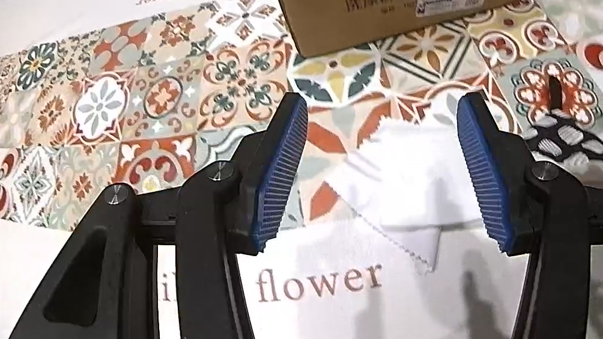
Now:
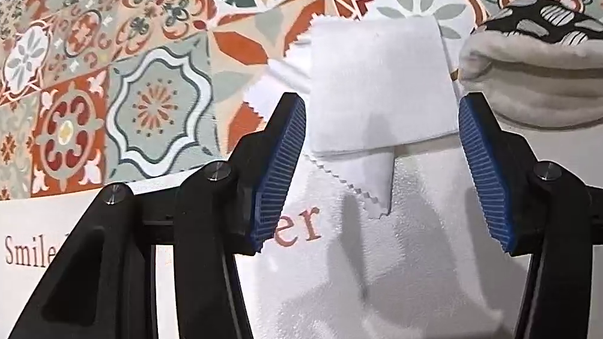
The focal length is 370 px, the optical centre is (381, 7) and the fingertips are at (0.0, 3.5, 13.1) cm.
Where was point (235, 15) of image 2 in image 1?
[314, 108]
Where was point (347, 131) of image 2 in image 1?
[406, 211]
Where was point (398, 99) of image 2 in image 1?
[447, 190]
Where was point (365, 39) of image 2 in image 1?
[424, 142]
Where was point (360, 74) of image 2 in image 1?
[419, 169]
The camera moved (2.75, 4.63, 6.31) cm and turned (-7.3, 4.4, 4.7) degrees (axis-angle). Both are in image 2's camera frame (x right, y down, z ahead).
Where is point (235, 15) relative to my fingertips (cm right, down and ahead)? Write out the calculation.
In image 1: (314, 108)
Lens distortion: too large to triangulate
Depth by eye ≈ 24.7 cm
Right of the camera ≈ -10.3 cm
Down from the camera ≈ 0.6 cm
From the fingertips = (right, down, depth) − fingertips = (-10.3, 0.6, 24.7) − (0.0, 3.5, 13.1) = (-10.3, -2.9, 11.6) cm
Between the fingers? no
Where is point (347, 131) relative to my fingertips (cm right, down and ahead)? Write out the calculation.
In image 1: (406, 211)
Lens distortion: too large to triangulate
Depth by eye ≈ 17.8 cm
Right of the camera ≈ -1.7 cm
Down from the camera ≈ 6.2 cm
From the fingertips = (right, down, depth) − fingertips = (-1.7, 6.2, 17.8) − (0.0, 3.5, 13.1) = (-1.7, 2.7, 4.7) cm
Between the fingers? no
